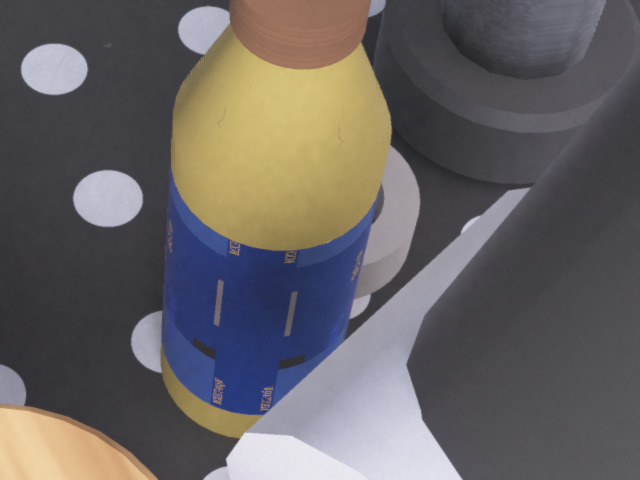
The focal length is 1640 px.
Input: So is the bottle seen at [268, 205] further from the camera than 20 cm, would you say? Format: JSON
Output: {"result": true}
Input: how far between pixel [234, 199] and the bottle seen at [268, 205]
I need it in centimeters. Format: JSON
Output: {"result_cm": 0.8}
Input: Of pixel [383, 348] and pixel [370, 112], is the latter farther from the camera? Format: JSON
Output: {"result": true}
Input: Range to pixel [472, 314] (centimeters)? Format: JSON
Output: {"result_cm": 25.9}
